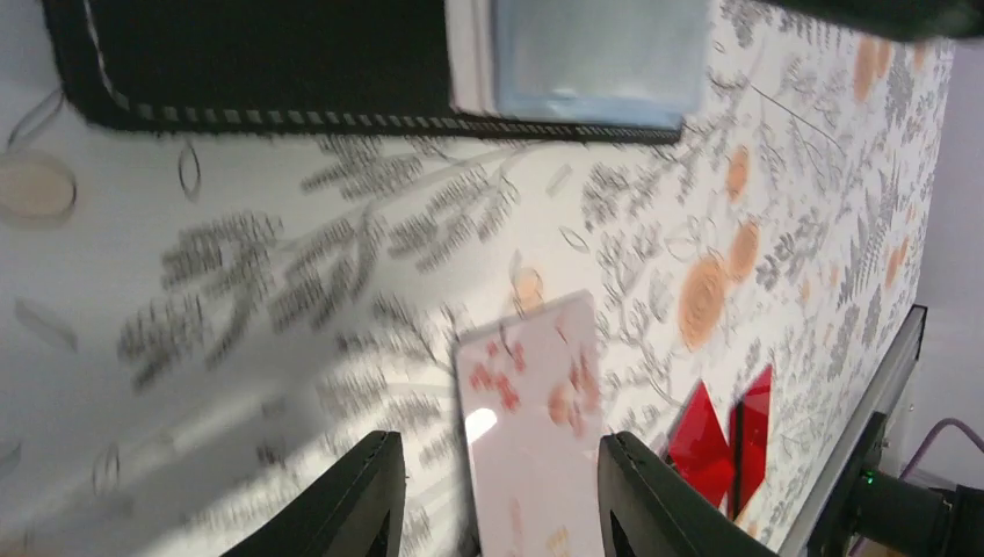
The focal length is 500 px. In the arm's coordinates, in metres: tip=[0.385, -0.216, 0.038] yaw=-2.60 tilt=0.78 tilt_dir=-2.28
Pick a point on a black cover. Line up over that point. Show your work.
Black cover: pixel (216, 66)
Going straight down, the gripper lands at: (417, 407)
Error right in the image ≈ -0.036 m
Error up in the image ≈ 0.070 m
Image right, in the arm's axes = (cos(yaw), sin(yaw)) = (cos(-2.60), sin(-2.60)) = (-0.857, -0.516)
Image up, in the arm's axes = (-sin(yaw), cos(yaw)) = (0.516, -0.857)
Move = error right × image right + error up × image up = -0.036 × (-0.857, -0.516) + 0.070 × (0.516, -0.857) = (0.067, -0.041) m
Target = tip + move = (0.385, -0.216) + (0.067, -0.041) = (0.452, -0.257) m
Length of the move = √(0.067² + (-0.041)²) = 0.079 m
Lined up before moving (within 0.02 m)? 0.079 ≥ 0.02, so no
